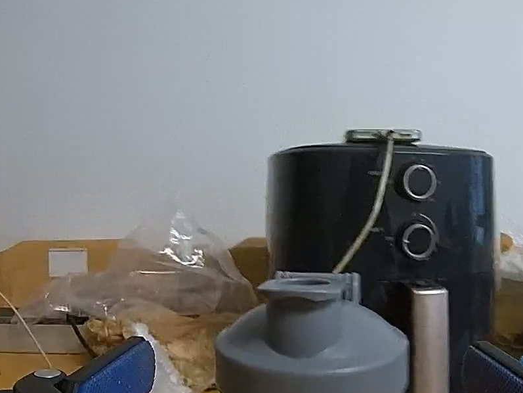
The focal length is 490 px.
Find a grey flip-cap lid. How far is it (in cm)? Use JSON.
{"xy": [305, 355], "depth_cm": 20.3}
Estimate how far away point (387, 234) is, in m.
0.472
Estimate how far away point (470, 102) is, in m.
0.963
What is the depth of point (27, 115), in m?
0.817
